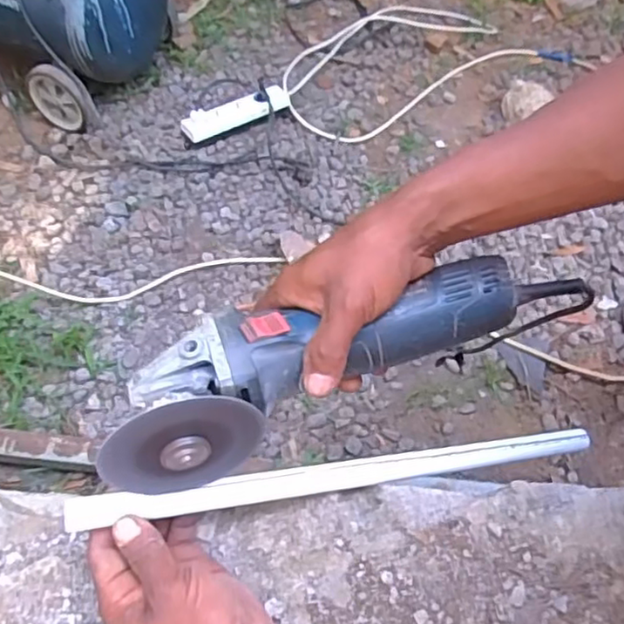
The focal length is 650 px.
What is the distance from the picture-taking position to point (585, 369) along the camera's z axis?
1.113 meters

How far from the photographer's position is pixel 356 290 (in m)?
0.394

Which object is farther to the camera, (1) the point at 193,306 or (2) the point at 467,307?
(1) the point at 193,306

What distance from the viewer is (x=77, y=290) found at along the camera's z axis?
1.139 meters

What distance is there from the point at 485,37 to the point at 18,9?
1069 mm

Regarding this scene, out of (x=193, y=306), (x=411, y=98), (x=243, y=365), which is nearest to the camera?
(x=243, y=365)

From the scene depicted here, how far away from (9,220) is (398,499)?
1050 mm

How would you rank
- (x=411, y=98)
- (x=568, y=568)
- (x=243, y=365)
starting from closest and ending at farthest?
(x=243, y=365)
(x=568, y=568)
(x=411, y=98)

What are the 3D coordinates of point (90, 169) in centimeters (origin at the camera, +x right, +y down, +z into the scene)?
(-45.1, -28.9, 131.4)

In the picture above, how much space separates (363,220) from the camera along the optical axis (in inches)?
16.04

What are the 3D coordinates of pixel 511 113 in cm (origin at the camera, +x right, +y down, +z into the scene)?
(43.9, -43.7, 142.7)

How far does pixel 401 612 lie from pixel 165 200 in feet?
3.231

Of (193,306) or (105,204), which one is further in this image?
(105,204)

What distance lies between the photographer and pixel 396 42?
1.589 m

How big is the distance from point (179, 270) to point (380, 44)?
82.5 cm

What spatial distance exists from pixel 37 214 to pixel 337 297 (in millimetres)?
1032

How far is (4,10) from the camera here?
123.8 cm

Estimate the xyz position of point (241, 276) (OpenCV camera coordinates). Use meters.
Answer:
(-0.127, -0.064, 1.173)

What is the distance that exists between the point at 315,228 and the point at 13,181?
616 mm

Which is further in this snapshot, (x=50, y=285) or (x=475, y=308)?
(x=50, y=285)

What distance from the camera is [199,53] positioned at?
4.954 ft

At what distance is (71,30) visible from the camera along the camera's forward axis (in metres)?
1.198

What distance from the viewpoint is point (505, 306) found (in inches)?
17.11
